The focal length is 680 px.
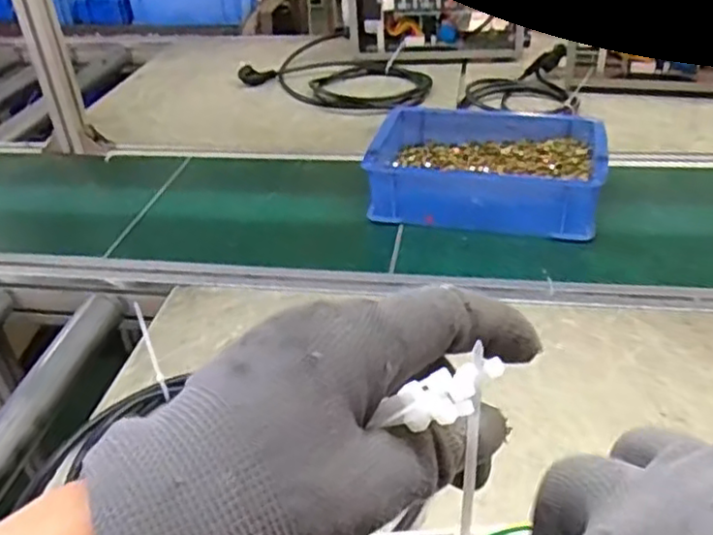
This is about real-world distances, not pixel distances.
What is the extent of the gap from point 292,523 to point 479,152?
82.3 centimetres

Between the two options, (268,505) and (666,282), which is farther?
(666,282)

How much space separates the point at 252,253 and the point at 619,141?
596mm

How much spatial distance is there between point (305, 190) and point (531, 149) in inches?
12.55

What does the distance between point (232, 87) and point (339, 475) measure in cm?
123.2

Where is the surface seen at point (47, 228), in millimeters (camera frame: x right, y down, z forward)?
(-519, -66, 1157)

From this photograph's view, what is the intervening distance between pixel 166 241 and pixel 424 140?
39.5 centimetres

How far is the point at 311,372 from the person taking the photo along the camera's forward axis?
0.190 metres

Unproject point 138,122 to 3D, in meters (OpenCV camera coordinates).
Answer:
(-0.413, -0.274, 1.297)

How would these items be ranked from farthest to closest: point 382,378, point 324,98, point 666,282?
point 324,98, point 666,282, point 382,378

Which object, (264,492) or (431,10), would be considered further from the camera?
(431,10)

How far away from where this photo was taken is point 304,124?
117.1 cm

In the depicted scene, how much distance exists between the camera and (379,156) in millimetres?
890

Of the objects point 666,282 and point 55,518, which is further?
point 666,282

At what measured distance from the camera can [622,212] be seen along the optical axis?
876 mm

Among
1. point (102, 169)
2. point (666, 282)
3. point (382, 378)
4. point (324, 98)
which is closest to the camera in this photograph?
point (382, 378)

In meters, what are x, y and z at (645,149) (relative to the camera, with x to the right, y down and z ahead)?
(0.441, -0.180, 1.036)

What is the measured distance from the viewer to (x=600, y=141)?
874 millimetres

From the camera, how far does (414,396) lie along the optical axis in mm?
201

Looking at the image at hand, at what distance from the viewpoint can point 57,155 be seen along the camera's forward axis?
1.126 metres

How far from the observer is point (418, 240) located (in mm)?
838

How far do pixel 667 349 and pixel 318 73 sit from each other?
3.006 ft

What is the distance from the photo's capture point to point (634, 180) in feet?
3.096
